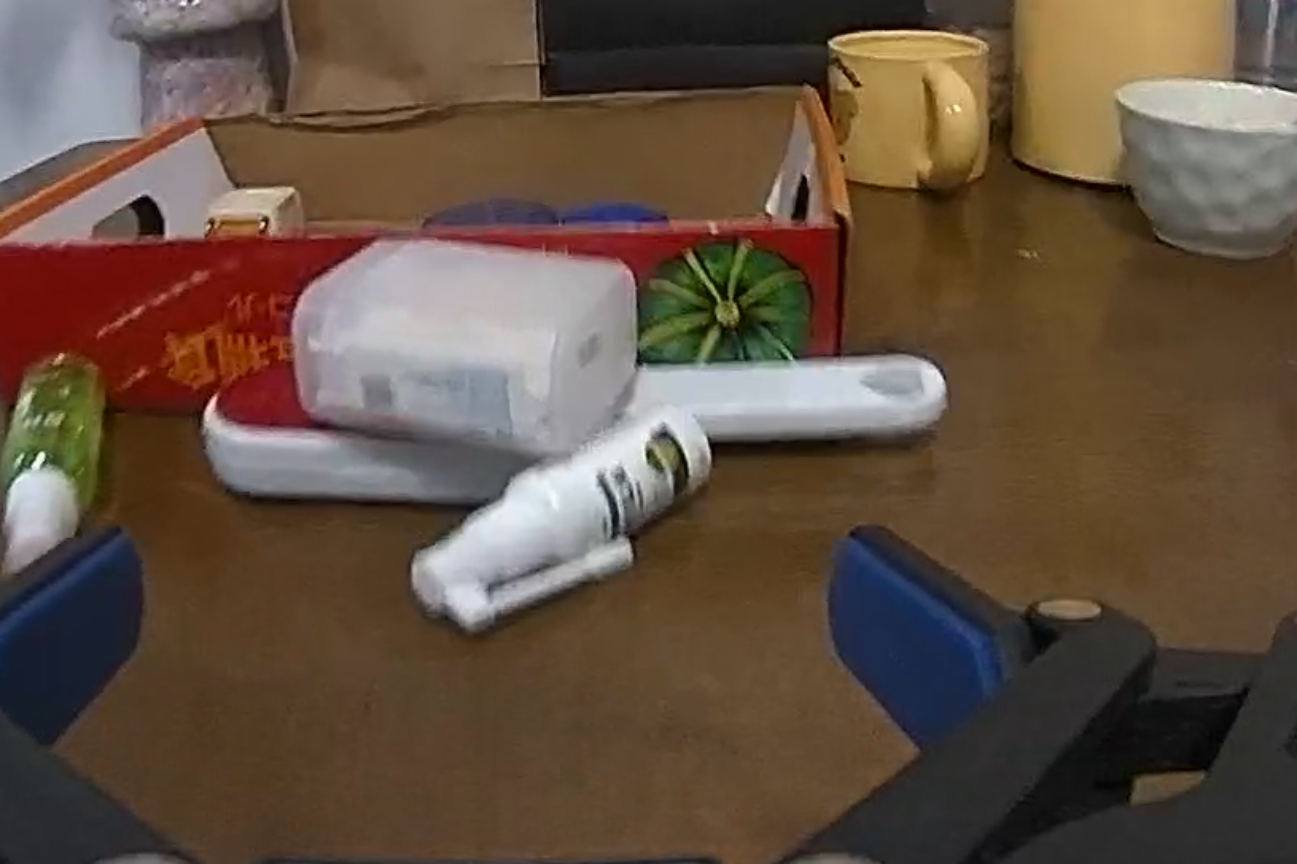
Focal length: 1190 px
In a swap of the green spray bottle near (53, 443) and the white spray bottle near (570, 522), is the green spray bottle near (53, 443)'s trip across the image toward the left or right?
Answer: Right
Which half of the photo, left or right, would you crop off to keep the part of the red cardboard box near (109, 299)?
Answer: Right
